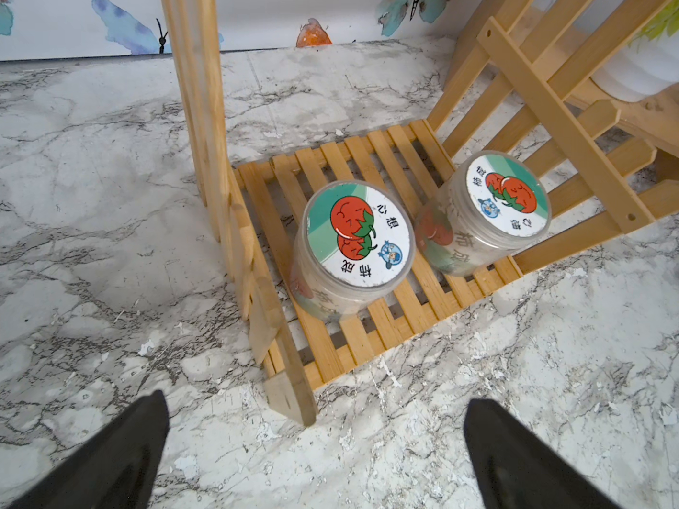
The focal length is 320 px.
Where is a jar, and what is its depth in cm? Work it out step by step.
Pixel: (484, 215)
Edge pixels: (452, 175), (505, 255)
Span in the image = √((505 − 452)² + (255 − 175)²) = 96 px
Physical span ≈ 7.6 cm
Distance = focal length × physical span ÷ span in the image = 320 × 7.6 ÷ 96 = 25.3 cm
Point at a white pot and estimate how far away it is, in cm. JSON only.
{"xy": [647, 66], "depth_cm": 36.8}
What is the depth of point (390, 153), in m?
0.38
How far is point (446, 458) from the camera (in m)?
0.28
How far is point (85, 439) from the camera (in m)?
0.23
